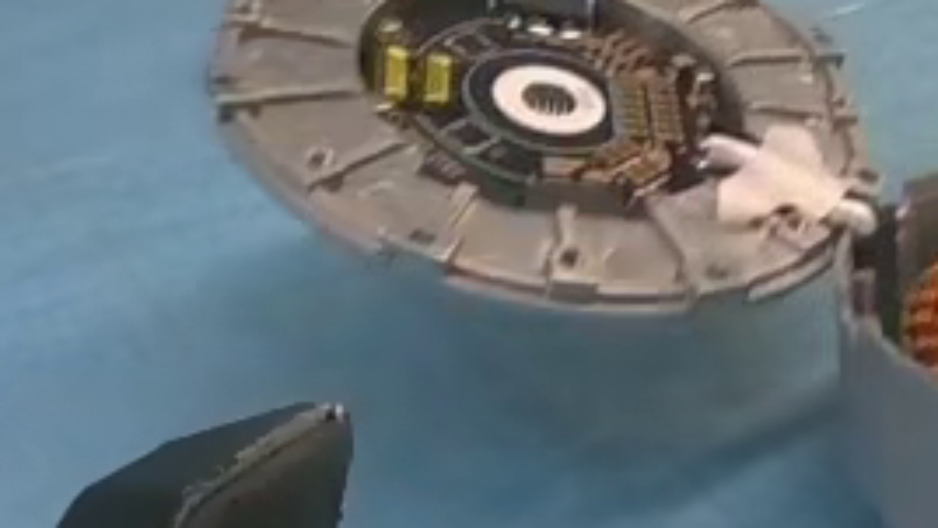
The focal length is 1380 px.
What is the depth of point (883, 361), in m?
0.155
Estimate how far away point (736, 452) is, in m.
0.189
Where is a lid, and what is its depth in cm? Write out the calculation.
Position in the image: (537, 103)
Opposite edges: (220, 30), (874, 182)
Apparent span = √((874 − 220)² + (182 − 30)²) = 671 px
Physical span ≈ 8.7 cm
Depth = focal length × physical span / apparent span = 1380 × 8.7 / 671 = 17.9 cm
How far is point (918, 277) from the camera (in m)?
0.177
